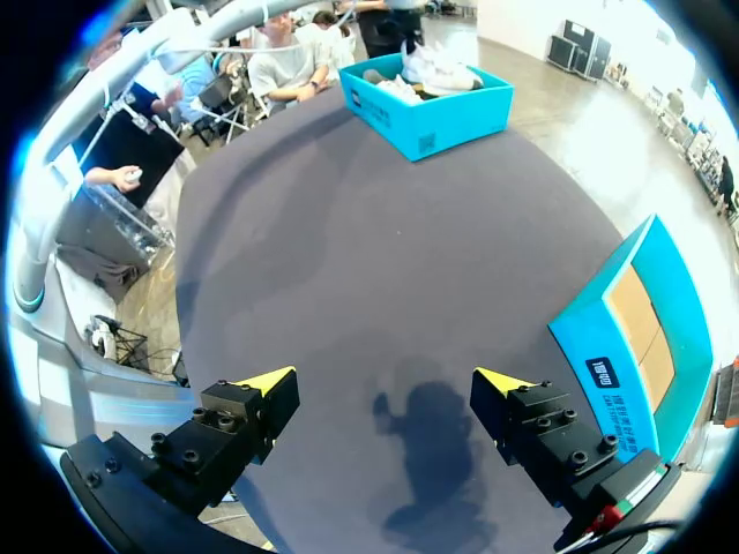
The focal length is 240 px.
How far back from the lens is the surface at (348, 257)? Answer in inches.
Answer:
around 16.0 inches
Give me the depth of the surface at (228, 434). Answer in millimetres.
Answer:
around 48 millimetres
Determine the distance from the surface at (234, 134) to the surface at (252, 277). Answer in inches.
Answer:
around 111.3 inches
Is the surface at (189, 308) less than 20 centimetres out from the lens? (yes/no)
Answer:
no
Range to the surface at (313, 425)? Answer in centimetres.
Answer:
around 31.2 centimetres
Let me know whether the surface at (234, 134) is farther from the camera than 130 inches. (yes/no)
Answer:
no
